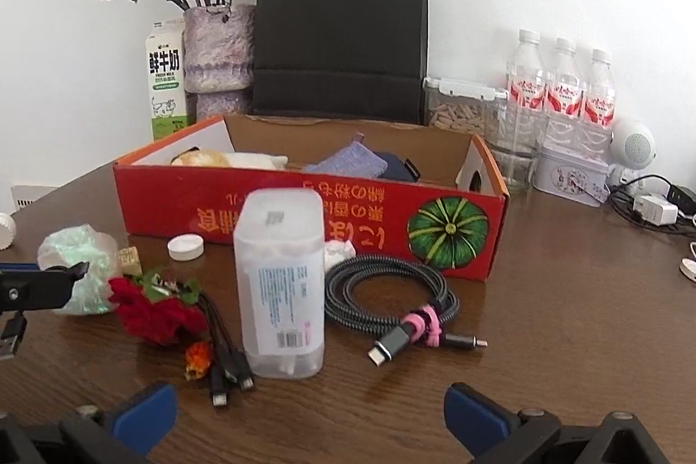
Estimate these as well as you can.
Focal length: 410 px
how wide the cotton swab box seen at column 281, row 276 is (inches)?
About 1.6in.
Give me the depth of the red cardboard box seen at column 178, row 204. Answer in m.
Depth: 0.328m.
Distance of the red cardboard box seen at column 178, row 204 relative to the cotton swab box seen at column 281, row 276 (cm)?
Just about 18.8cm.
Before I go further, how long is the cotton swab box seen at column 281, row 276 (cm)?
Maybe 10.1cm.
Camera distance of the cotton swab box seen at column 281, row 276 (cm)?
The depth is 18.1cm.
